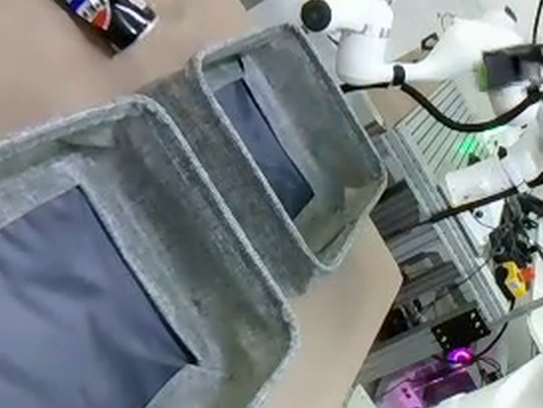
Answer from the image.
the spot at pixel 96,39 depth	651 millimeters.
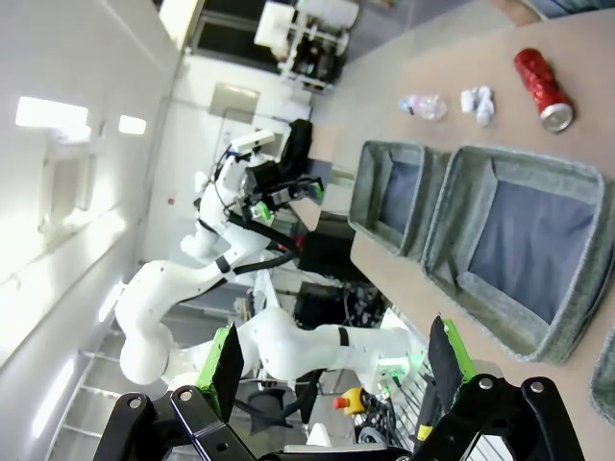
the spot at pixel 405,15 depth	2901 millimeters.
